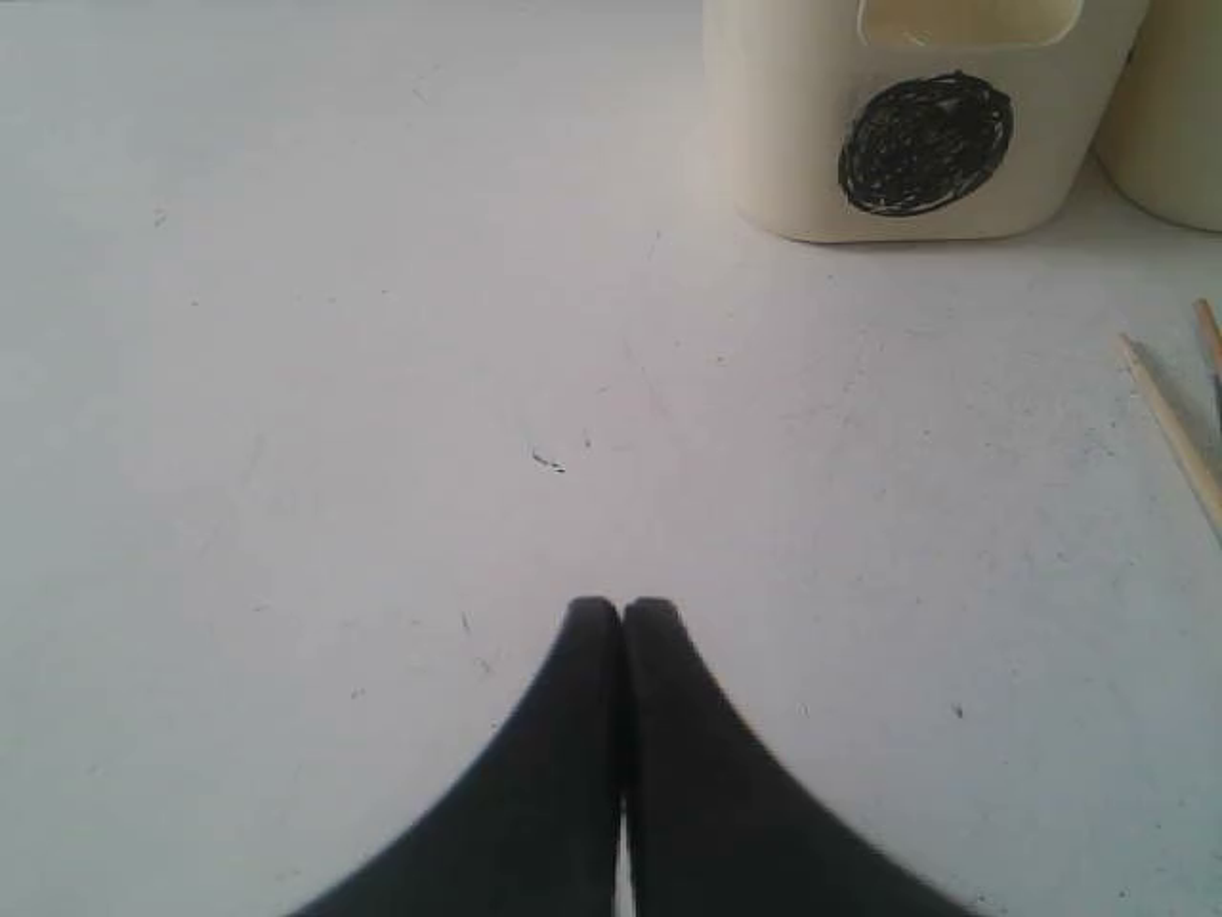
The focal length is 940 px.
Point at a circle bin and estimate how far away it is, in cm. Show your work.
Location: (925, 134)
Endpoints: (716, 121), (1098, 121)
Span in pixels = 1098 - 716 = 382 px
Actual span ≈ 15.6 cm
Depth = focal length × actual span / span in pixels = 940 × 15.6 / 382 = 38.4 cm
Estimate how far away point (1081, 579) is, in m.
0.282
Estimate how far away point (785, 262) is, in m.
0.411
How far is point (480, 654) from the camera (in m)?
0.263
